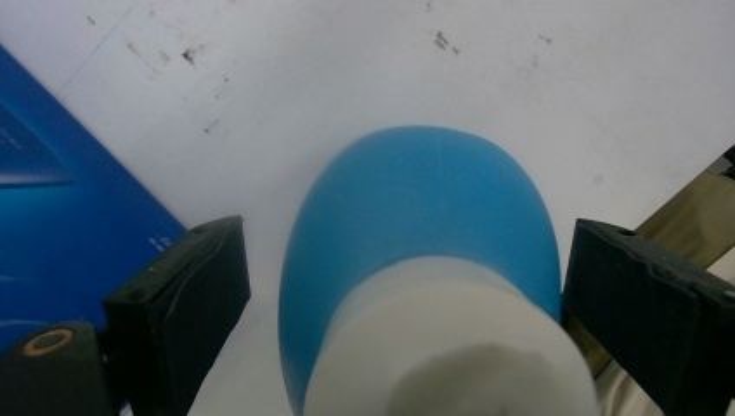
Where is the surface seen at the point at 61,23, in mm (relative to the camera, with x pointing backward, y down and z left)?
(-213, -106, 175)

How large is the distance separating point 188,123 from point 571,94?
0.224 metres

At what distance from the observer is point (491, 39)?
0.698ft

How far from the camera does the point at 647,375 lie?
7.2cm

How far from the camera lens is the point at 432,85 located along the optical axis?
0.217 m

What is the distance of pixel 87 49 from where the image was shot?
8.46 inches

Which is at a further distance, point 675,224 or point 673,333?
point 675,224

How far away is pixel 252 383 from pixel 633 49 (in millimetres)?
309

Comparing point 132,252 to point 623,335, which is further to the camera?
point 132,252

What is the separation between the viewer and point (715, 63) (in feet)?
0.702

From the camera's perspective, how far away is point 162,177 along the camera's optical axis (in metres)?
0.225

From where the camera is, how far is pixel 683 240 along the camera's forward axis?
33.7cm

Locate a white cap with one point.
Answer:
[451, 347]

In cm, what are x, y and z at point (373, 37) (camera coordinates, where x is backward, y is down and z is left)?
(-21.3, -9.7, -0.3)

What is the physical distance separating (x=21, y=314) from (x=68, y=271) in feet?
0.085

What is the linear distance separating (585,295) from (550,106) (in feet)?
0.522

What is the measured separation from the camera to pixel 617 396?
12.77 inches
